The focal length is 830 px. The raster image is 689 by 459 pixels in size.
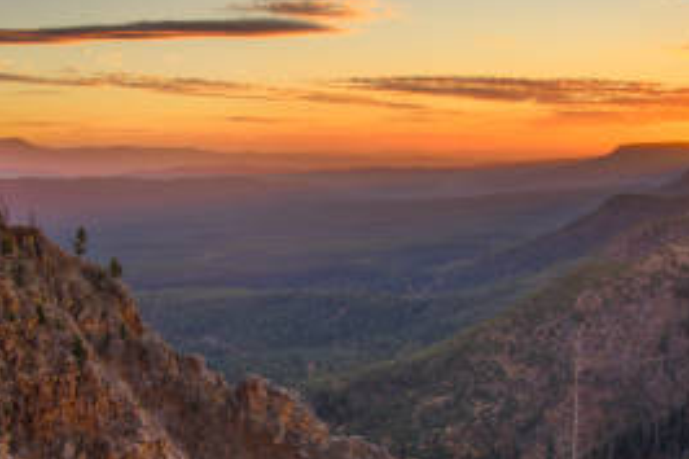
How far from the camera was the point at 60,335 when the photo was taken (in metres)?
37.9

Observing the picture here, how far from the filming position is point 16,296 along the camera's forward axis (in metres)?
37.7

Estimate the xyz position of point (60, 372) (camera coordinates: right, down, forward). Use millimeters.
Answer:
(-13138, 6618, 36559)

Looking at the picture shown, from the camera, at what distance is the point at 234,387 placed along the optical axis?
51.3 m

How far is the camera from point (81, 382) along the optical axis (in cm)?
3701

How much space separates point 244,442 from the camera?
159 ft

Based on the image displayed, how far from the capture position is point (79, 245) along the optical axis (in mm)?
54550

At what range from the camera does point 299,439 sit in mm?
51066

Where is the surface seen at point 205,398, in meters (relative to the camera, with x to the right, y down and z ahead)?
(-8.28, 10.07, 48.14)

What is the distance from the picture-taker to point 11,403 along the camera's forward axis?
112 feet

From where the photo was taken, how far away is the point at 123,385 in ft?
133
